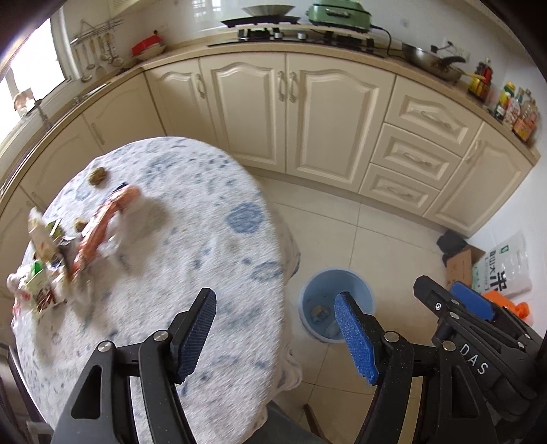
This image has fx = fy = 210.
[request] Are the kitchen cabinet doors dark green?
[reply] No, the cabinet doors are cream-coloured.
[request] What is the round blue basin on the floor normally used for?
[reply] It is normally used for holding water or for washing things.
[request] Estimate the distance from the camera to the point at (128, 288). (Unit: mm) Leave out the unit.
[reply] 185
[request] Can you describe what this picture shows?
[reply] A kitchen with pale cabinets along the walls, a table with a patterned cloth and assorted items on the left, and black gripper parts at the bottom of the view.
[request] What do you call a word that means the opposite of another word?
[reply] It is called an antonym.
